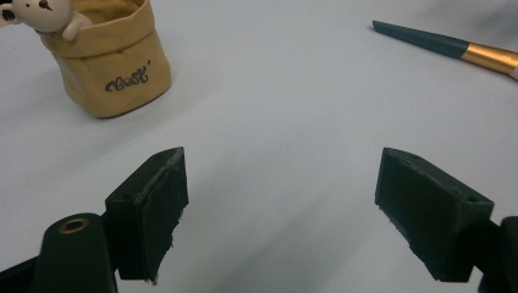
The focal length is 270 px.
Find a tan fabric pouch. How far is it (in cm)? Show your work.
Pixel: (113, 62)
Opposite edges: (61, 68), (158, 39)
Apparent span = √((158 - 61)² + (68 - 39)²) = 101 px
Actual span ≈ 7.0 cm
Distance from the camera = focal length × actual span / apparent span = 270 × 7.0 / 101 = 18.7 cm
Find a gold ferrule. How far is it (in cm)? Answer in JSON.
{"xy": [497, 59], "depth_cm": 26.0}
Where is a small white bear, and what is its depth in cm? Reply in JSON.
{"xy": [49, 15], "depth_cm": 14.7}
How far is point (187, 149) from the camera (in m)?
0.209
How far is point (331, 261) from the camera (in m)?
0.164
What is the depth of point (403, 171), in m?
0.083
